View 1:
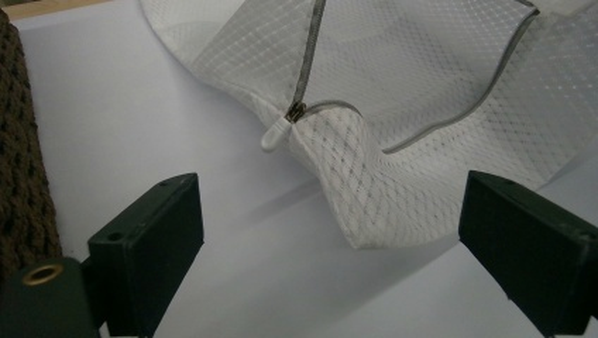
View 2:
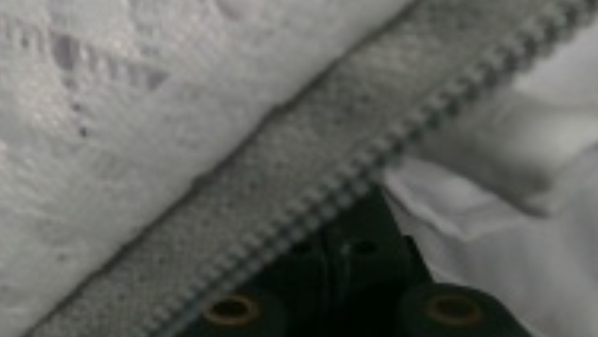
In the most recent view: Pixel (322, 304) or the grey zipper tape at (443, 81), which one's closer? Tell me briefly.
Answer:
Going with the grey zipper tape at (443, 81).
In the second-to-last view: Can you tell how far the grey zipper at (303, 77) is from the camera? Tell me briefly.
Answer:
Somewhere near 15.5 centimeters.
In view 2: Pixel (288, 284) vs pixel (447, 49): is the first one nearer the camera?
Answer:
No
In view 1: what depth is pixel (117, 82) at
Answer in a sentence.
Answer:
Its depth is about 25.0 centimeters.
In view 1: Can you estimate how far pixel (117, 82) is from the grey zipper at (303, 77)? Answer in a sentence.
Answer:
They're about 18.1 centimeters apart.
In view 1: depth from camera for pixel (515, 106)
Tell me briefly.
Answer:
Around 21.7 centimeters.
